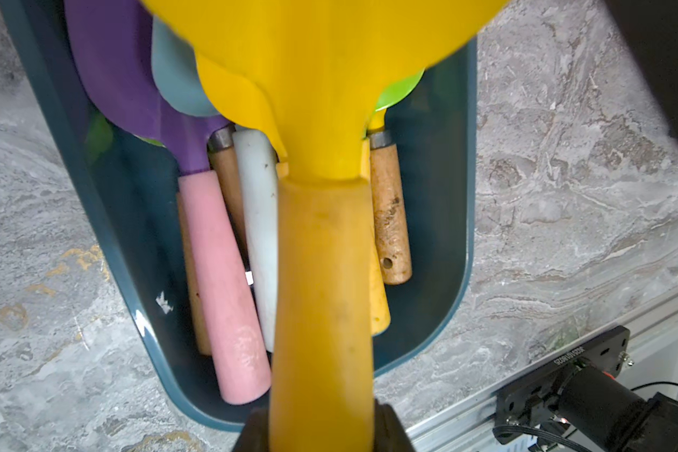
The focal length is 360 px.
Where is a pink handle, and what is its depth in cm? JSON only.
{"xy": [226, 288], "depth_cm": 16.1}
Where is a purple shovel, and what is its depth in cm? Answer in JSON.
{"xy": [107, 53], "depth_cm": 13.2}
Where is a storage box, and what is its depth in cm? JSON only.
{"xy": [454, 220], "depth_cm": 19.4}
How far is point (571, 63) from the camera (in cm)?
27.4
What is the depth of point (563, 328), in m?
0.382
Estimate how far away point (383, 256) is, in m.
0.216
